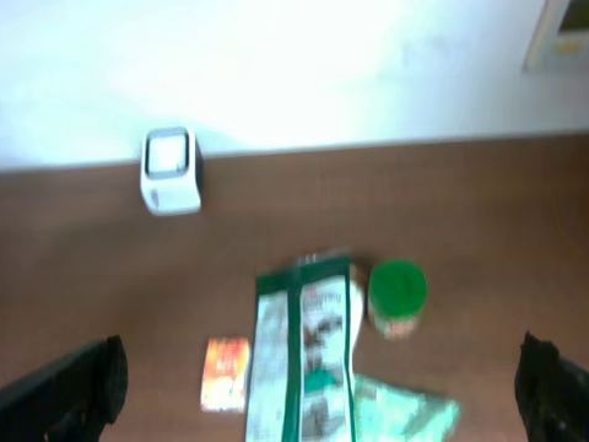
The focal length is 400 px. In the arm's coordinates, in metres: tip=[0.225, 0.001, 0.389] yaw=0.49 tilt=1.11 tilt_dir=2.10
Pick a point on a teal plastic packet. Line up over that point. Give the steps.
Teal plastic packet: pixel (308, 313)
Where the gripper would land: below the picture
Gap right in the picture ~ -0.034 m
Gap up in the picture ~ 0.185 m
Picture right, in the arm's axes = (cos(yaw), sin(yaw)) = (cos(0.49), sin(0.49)) = (0.882, 0.471)
Picture up, in the arm's axes = (-sin(yaw), cos(yaw)) = (-0.471, 0.882)
Move = gap right * picture right + gap up * picture up = -0.034 * (0.882, 0.471) + 0.185 * (-0.471, 0.882) = (-0.117, 0.147) m
Goal = tip + move = (0.225, 0.001) + (-0.117, 0.147) = (0.108, 0.148) m
Distance to move = sqrt((-0.117)**2 + 0.147**2) = 0.188 m
Lined up before moving (within 0.02 m)? 0.188 >= 0.02, so no
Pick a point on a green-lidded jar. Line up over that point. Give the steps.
Green-lidded jar: pixel (398, 283)
Where the gripper would land: below the picture
Gap right in the picture ~ 0.073 m
Gap up in the picture ~ 0.203 m
Picture right, in the arm's axes = (cos(yaw), sin(yaw)) = (cos(0.49), sin(0.49)) = (0.882, 0.471)
Picture up, in the arm's axes = (-sin(yaw), cos(yaw)) = (-0.471, 0.882)
Move = gap right * picture right + gap up * picture up = 0.073 * (0.882, 0.471) + 0.203 * (-0.471, 0.882) = (-0.031, 0.213) m
Goal = tip + move = (0.225, 0.001) + (-0.031, 0.213) = (0.194, 0.214) m
Distance to move = sqrt((-0.031)**2 + 0.213**2) = 0.215 m
Lined up before moving (within 0.02 m)? 0.215 >= 0.02, so no
